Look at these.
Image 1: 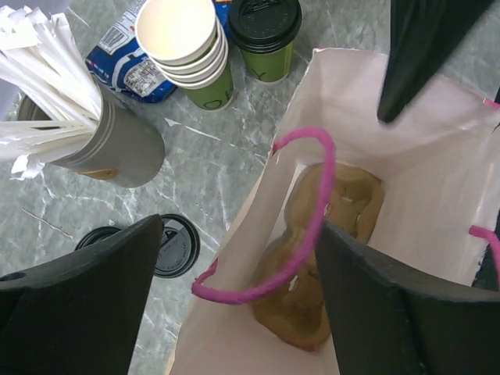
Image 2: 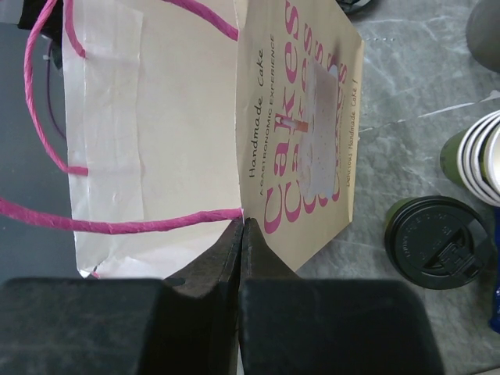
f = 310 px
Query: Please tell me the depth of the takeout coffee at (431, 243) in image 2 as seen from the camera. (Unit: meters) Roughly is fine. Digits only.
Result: 0.28
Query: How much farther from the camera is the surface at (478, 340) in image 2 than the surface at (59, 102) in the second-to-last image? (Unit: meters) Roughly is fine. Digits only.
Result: 0.06
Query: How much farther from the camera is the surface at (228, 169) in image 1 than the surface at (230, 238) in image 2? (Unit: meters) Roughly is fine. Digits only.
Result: 0.33
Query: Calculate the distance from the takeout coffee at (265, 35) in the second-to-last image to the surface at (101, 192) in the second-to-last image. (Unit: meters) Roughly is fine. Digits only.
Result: 0.33
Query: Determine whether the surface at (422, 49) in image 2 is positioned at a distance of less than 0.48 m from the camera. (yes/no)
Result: yes
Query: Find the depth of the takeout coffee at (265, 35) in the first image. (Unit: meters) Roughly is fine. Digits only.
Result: 0.35
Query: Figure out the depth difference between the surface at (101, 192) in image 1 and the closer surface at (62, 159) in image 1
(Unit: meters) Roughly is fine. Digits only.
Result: 0.16
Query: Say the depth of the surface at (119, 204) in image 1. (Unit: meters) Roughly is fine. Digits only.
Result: 0.46
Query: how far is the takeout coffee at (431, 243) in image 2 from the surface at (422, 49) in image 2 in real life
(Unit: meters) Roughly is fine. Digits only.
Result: 0.24
